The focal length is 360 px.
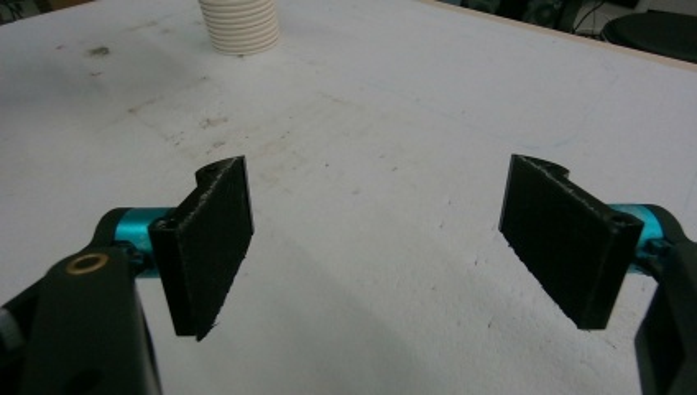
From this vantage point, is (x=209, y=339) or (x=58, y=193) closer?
(x=209, y=339)

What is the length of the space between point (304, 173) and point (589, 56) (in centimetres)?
30.1

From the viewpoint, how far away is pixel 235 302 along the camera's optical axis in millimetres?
170

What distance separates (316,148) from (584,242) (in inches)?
7.60

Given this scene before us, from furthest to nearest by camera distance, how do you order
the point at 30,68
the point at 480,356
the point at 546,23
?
the point at 546,23 → the point at 30,68 → the point at 480,356

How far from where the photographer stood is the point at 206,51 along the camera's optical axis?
1.210 feet

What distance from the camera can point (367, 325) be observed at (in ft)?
0.527

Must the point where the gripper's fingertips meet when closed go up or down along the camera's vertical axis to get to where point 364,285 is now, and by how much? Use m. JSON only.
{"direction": "down", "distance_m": 0.037}

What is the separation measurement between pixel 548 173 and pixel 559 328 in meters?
0.101

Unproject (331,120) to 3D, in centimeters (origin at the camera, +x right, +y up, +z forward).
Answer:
(-1.3, 5.8, 27.3)

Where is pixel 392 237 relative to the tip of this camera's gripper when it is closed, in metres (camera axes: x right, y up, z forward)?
(0.015, -0.016, 0.082)

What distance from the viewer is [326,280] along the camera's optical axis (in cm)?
17.7

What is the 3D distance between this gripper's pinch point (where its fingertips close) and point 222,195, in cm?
4.6

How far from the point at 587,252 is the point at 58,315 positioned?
99 mm

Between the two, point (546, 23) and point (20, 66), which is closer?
point (20, 66)

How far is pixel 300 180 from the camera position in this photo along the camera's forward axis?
228 mm

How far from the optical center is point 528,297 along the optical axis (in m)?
0.168

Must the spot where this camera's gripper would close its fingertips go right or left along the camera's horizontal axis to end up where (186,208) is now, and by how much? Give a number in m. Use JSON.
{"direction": "left", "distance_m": 0.045}

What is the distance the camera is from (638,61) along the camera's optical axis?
1.071 feet

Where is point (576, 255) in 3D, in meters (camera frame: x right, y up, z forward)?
(0.051, -0.013, 0.080)

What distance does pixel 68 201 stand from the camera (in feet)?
0.726

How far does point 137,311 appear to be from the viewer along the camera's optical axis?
0.183 feet

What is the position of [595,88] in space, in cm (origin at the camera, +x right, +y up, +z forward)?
(20.8, 9.1, 29.7)

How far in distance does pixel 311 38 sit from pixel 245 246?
32.9 centimetres

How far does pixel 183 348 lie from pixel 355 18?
15.40 inches

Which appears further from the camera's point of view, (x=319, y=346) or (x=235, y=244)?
(x=319, y=346)

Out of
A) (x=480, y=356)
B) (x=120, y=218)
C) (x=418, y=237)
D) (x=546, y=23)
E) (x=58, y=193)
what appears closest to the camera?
(x=120, y=218)
